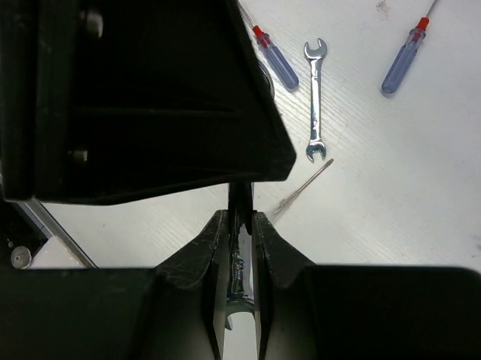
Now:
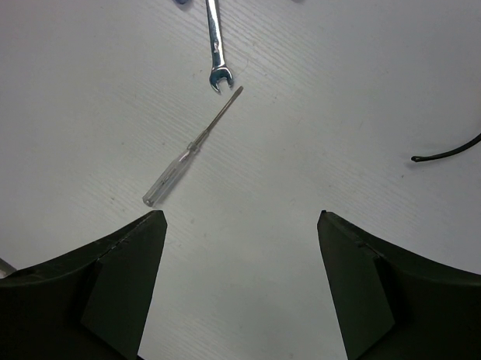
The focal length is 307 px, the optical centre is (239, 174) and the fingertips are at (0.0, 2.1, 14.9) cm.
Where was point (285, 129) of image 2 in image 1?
[366, 199]
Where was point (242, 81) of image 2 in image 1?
[333, 155]
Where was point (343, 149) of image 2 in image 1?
[418, 224]
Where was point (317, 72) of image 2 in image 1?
[399, 155]
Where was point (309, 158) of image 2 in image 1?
[386, 227]
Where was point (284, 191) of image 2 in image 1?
[360, 253]
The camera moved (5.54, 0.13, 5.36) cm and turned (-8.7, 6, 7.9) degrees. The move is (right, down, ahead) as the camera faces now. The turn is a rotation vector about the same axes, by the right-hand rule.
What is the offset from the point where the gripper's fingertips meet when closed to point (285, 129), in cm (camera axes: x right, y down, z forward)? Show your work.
Same point in image 1: (366, 199)
Lens distortion: small
With the camera's turn undone = (366, 199) rotated by (8.7, -6, -7.9) degrees = (329, 137)
Disparity in x = 329 − 285 = 44 px
Pixels from centre = 329 − 239 = 90 px
Depth = (focal length × move right − pixels from centre × move ahead) ÷ disparity = (307 × 5.54 − 90 × 5.36) ÷ 44 = (1700.78 − 482.4) ÷ 44 = 1218.38 ÷ 44 = 27.7 cm
Right of the camera = (x − centre x) × depth ÷ focal length = (285 − 239) × 27.7 ÷ 307 = 4.2 cm
Down from the camera = (y − centre y) × depth ÷ focal length = (129 − 174) × 27.7 ÷ 307 = -4.1 cm
From the fingertips = (right, down, depth) − fingertips = (4.2, -4.1, 27.7) − (0.0, 2.1, 14.9) = (4.2, -6.2, 12.8) cm
Would closing now pinch that exact spot? no
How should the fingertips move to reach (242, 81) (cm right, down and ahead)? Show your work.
Same point in image 1: (333, 155)
Lens distortion: small
With the camera's turn undone = (333, 155) rotated by (8.7, -6, -7.9) degrees = (294, 98)
Disparity in x = 294 − 242 = 52 px
Pixels from centre = 294 − 239 = 55 px
Depth = (focal length × move right − pixels from centre × move ahead) ÷ disparity = (307 × 5.54 − 55 × 5.36) ÷ 52 = (1700.78 − 294.8) ÷ 52 = 1405.98 ÷ 52 = 27.0 cm
Right of the camera = (x − centre x) × depth ÷ focal length = (242 − 239) × 27.0 ÷ 307 = 0.3 cm
Down from the camera = (y − centre y) × depth ÷ focal length = (81 − 174) × 27.0 ÷ 307 = -8.2 cm
From the fingertips = (right, down, depth) − fingertips = (0.3, -8.2, 27.0) − (0.0, 2.1, 14.9) = (0.3, -10.3, 12.1) cm
Would closing now pinch that exact spot? no
